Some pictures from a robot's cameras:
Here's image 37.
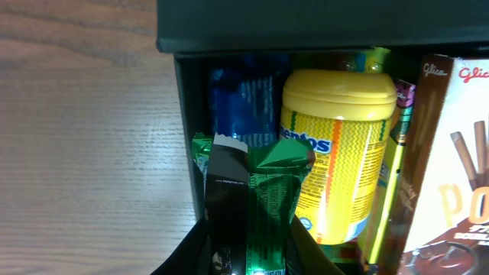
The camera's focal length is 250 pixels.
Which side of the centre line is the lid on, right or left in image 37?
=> Right.
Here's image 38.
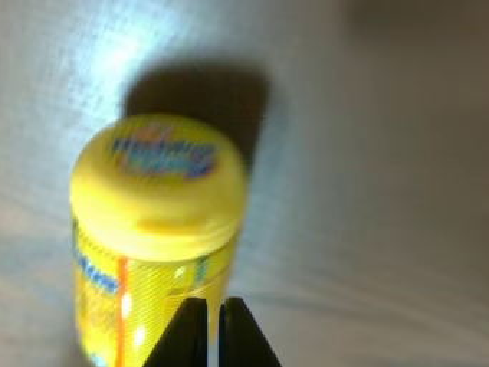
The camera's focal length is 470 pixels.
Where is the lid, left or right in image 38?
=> Left.
